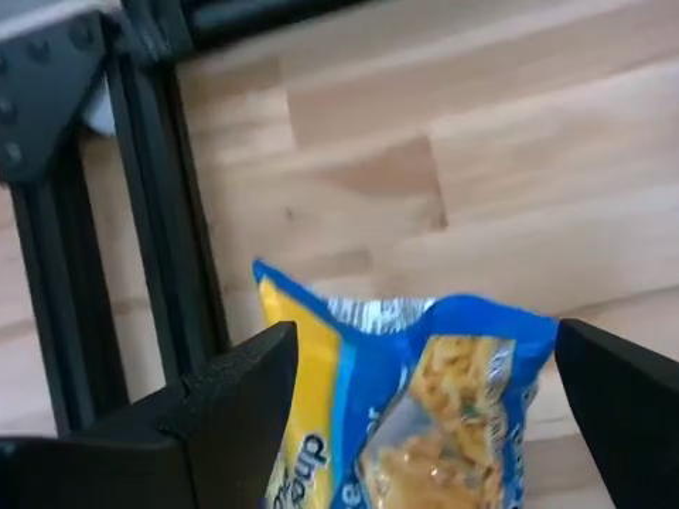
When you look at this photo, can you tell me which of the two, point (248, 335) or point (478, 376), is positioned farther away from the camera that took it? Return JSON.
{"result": "point (248, 335)"}
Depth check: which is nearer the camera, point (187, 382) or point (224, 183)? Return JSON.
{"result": "point (187, 382)"}
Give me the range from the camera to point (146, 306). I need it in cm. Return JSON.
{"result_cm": 21.4}
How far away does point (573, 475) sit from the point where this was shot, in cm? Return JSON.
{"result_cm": 16.7}
